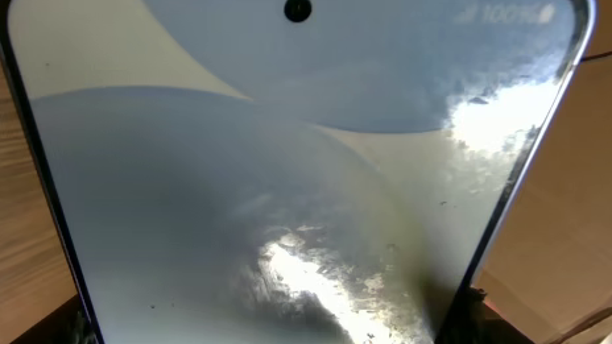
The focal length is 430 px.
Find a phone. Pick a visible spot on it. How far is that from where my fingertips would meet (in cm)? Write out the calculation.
Where the fingertips would meet: pixel (250, 317), depth ≈ 9.5 cm
Phone: pixel (286, 104), depth ≈ 6.7 cm
Forward = object depth - fingertip depth = 6.7 - 9.5 = -2.8 cm
Right of the fingertips ≈ 0.6 cm
Down from the fingertips ≈ -4.3 cm
Distance = sqrt(forward^2 + right^2 + down^2) = sqrt((-2.8)^2 + 0.6^2 + (-4.3)^2) = 5.2 cm
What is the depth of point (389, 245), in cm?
8.1
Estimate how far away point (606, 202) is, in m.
0.693
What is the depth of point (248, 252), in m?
0.082
